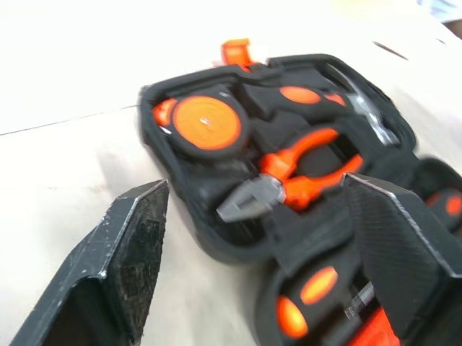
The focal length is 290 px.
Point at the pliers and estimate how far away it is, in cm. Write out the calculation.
Pixel: (257, 194)
Edges: (267, 154), (306, 207)
Size in pixels = √((306 − 267)² + (207 − 154)²) = 66 px
Actual size ≈ 4.2 cm
Depth = focal length × actual size / size in pixels = 290 × 4.2 / 66 = 18.5 cm
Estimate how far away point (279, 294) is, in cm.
15.5
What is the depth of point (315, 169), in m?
0.20
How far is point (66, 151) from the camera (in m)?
0.18
